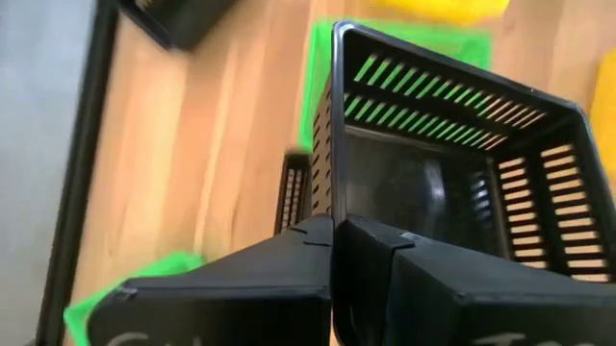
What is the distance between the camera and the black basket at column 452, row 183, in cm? 21 centimeters
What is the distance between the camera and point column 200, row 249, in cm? 39 centimeters
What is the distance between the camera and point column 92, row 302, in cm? 35 centimeters
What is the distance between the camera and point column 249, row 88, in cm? 39 centimeters
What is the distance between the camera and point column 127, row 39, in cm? 40 centimeters
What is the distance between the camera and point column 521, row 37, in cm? 38 centimeters
